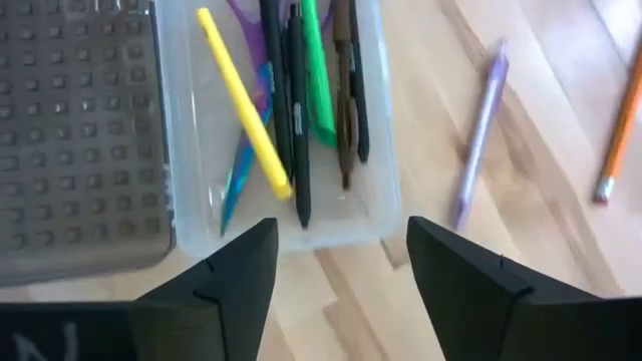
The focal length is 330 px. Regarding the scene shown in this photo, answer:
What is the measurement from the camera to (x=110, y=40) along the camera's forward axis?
22.4 centimetres

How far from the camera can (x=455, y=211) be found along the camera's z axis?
0.773 ft

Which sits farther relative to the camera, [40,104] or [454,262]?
[40,104]

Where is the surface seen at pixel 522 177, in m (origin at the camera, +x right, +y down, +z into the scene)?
(0.150, -0.002, 0.240)

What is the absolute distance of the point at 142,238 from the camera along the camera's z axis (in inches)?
8.74

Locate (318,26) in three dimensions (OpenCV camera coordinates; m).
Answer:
(-0.001, -0.104, 0.218)

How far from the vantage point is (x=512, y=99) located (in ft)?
0.794

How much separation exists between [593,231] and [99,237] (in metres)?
0.355

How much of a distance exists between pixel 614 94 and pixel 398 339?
24.7 centimetres

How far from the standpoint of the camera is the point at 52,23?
0.221 metres

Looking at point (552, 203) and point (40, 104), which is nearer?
point (40, 104)

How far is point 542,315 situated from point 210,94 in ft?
0.734

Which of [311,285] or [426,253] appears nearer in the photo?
[426,253]

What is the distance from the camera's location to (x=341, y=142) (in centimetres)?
22.1

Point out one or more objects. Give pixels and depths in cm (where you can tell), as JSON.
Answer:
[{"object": "green marker", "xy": [318, 80], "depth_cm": 21.5}, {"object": "yellow pencil", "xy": [241, 101]}, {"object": "purple pencil", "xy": [478, 130], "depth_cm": 23.7}, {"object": "box", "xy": [349, 216], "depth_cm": 23.3}]

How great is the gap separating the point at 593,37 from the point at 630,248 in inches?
6.40

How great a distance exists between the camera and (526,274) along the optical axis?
0.069 meters

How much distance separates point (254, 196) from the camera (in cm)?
22.9
